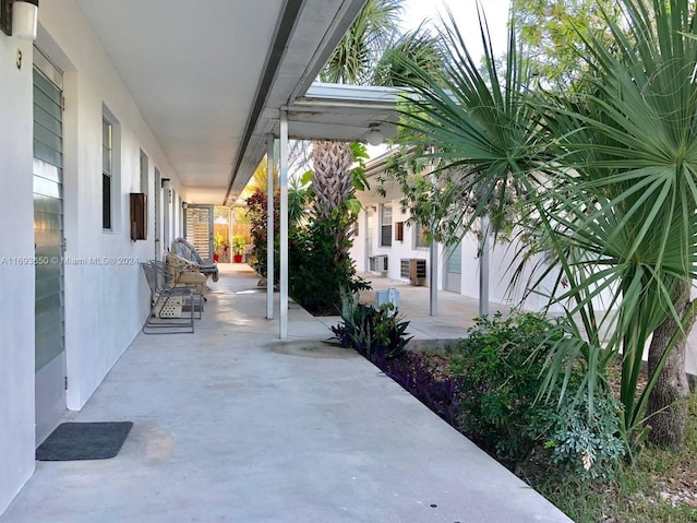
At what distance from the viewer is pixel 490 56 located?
3.47 metres

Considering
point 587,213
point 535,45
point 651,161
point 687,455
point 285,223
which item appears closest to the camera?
point 651,161

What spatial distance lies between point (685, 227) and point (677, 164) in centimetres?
34

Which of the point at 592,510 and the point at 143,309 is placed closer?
the point at 592,510

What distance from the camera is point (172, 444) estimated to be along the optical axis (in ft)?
11.6

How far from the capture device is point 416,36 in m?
8.42

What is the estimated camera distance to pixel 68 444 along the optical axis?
11.4 feet

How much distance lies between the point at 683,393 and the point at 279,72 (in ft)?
14.1

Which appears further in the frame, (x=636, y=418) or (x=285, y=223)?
(x=285, y=223)

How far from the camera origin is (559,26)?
470cm

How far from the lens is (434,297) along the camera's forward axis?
32.0 ft

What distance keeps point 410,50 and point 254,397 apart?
5825mm

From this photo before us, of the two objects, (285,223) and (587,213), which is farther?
(285,223)

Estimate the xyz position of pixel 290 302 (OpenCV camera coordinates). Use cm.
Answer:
(-120, 86, 1166)

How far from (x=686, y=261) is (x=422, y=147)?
2868 millimetres

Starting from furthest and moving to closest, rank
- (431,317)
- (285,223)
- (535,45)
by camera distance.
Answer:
1. (431,317)
2. (285,223)
3. (535,45)

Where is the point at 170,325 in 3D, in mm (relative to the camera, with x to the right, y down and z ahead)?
(-2549, 923, 8044)

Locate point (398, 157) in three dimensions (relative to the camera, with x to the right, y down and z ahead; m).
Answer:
(0.74, -1.52, 8.24)

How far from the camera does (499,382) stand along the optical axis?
137 inches

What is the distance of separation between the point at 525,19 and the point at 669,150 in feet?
9.65

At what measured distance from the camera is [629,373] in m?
3.58

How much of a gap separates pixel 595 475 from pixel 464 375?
1110mm

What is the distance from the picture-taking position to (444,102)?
364cm
